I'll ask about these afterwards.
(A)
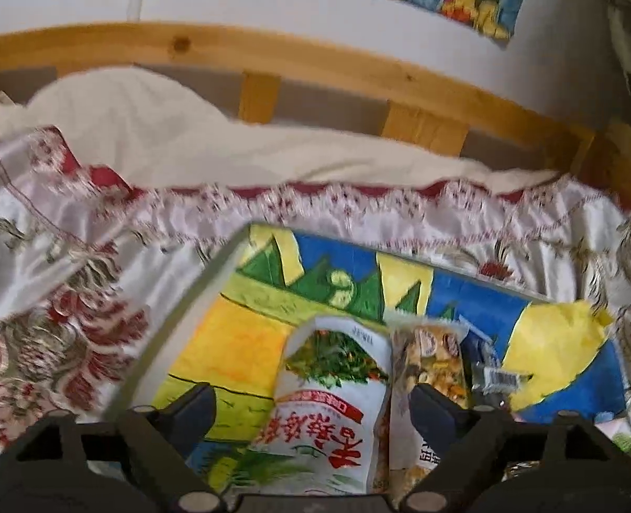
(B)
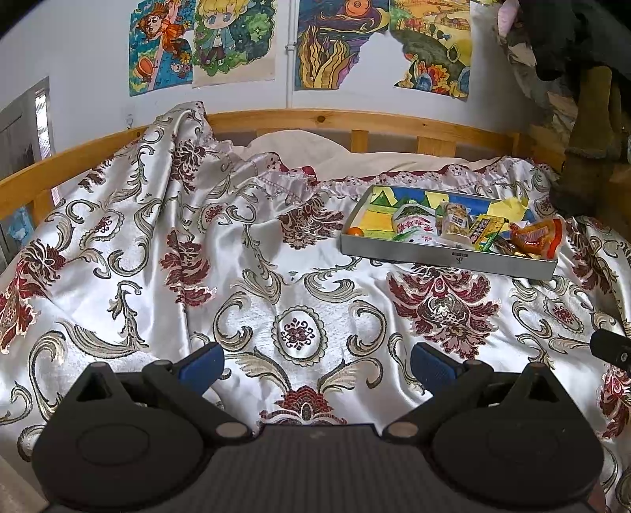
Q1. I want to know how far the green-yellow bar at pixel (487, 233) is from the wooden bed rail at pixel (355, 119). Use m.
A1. Roughly 0.495 metres in a straight line.

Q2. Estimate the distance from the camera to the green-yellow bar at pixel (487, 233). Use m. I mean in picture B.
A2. The depth is 0.409 metres.

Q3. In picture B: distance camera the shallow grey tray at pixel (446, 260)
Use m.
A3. About 0.403 metres from the camera.

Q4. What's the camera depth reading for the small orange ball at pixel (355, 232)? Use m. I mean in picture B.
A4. 0.460 metres from the camera.

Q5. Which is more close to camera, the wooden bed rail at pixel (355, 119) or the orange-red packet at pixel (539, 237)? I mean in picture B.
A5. It looks like the orange-red packet is nearer.

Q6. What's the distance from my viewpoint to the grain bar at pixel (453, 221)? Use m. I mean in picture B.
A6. 0.417 metres.

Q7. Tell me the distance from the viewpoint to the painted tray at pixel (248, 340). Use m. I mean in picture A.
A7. Roughly 0.284 metres.

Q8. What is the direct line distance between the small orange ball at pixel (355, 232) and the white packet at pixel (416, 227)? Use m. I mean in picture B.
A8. Straight line: 0.098 metres.

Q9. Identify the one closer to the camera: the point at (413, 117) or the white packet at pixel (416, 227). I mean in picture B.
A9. the white packet at pixel (416, 227)

